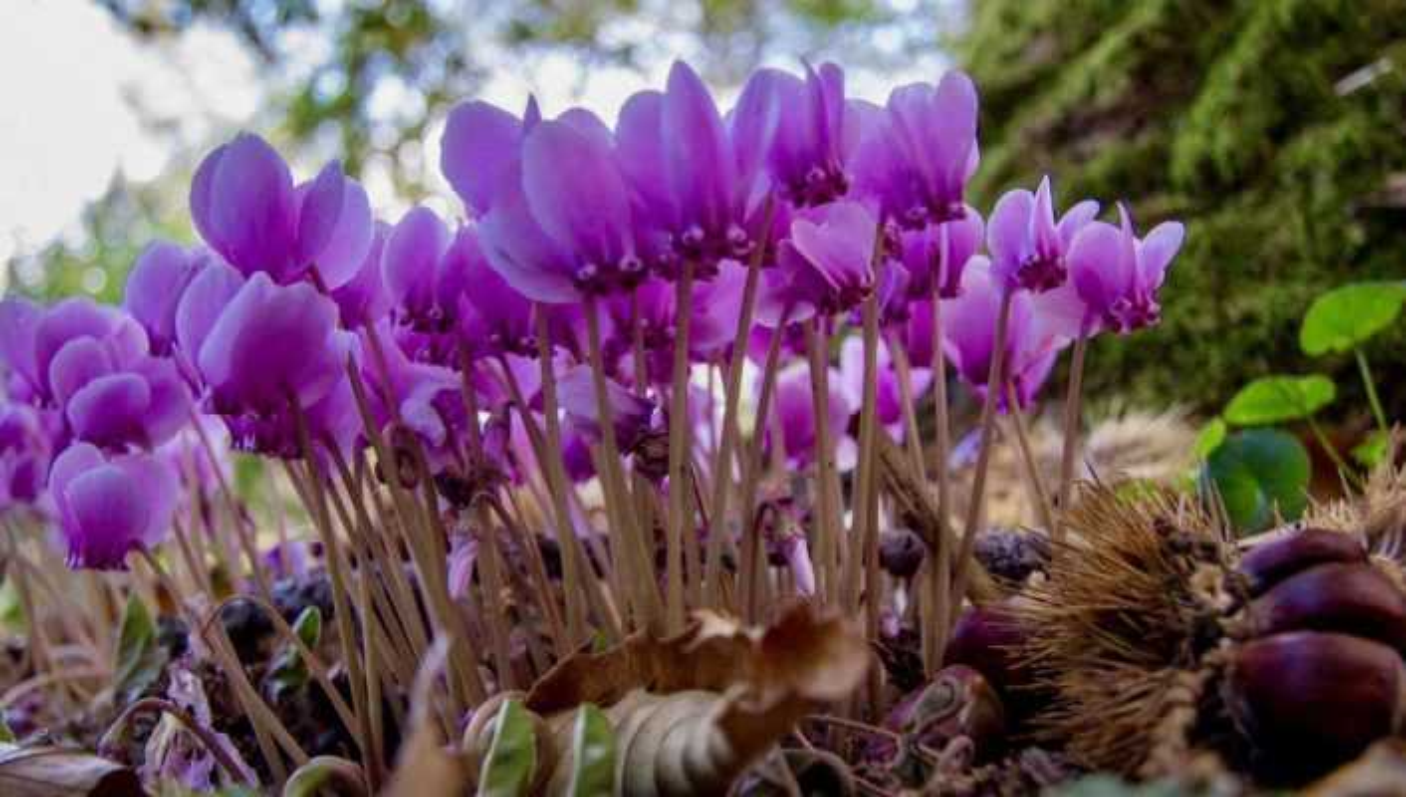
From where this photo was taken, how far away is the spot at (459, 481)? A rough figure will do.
From where the picture was taken, the spot at (459, 481) is about 35 centimetres away.

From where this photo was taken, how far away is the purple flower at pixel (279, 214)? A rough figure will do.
From where the picture was taken, the purple flower at pixel (279, 214) is about 33 centimetres away.

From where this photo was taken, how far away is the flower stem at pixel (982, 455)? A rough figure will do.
From where the picture was taken, the flower stem at pixel (982, 455) is about 37 centimetres away.

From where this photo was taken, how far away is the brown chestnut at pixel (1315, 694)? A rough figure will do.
From where the picture was taken, the brown chestnut at pixel (1315, 694) is about 27 centimetres away.

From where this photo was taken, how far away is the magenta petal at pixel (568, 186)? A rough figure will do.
From where the picture was taken, the magenta petal at pixel (568, 186) is about 31 centimetres away.

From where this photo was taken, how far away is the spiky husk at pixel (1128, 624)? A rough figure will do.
From where the picture was taken, the spiky husk at pixel (1128, 624) is about 31 centimetres away.

